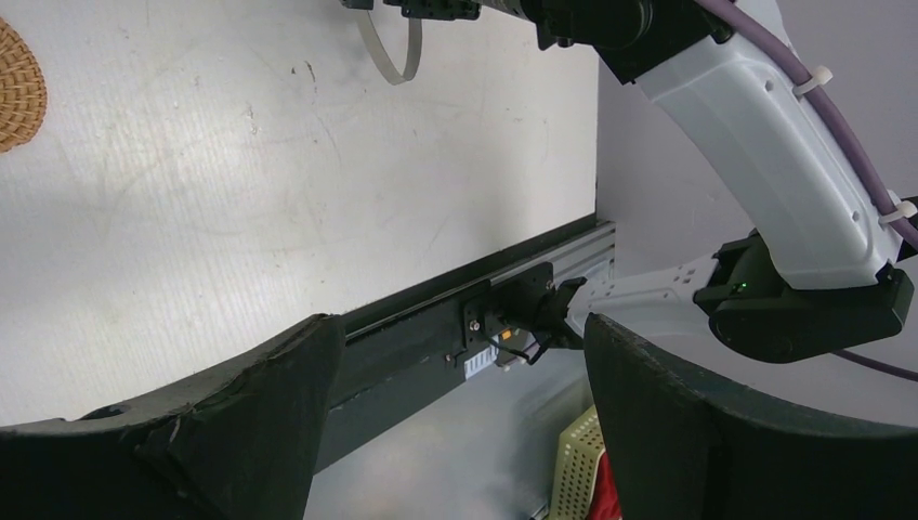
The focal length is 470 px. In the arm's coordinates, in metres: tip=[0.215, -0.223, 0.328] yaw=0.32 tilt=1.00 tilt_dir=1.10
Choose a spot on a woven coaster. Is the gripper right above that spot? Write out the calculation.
Woven coaster: at (24, 94)
Going straight down, the gripper lands at: (163, 222)
Gap right in the picture ≈ -0.064 m
Gap up in the picture ≈ 0.087 m
Picture right, in the arm's axes = (cos(yaw), sin(yaw)) = (cos(0.32), sin(0.32)) = (0.949, 0.315)
Picture up, in the arm's axes = (-sin(yaw), cos(yaw)) = (-0.315, 0.949)
Move = gap right × picture right + gap up × picture up = -0.064 × (0.949, 0.315) + 0.087 × (-0.315, 0.949) = (-0.088, 0.062) m
Goal = tip + move = (0.215, -0.223) + (-0.088, 0.062) = (0.127, -0.161) m
Distance to move = √((-0.088)² + 0.062²) = 0.108 m
Lined up (within 0.02 m)? 0.108 ≥ 0.02, so no
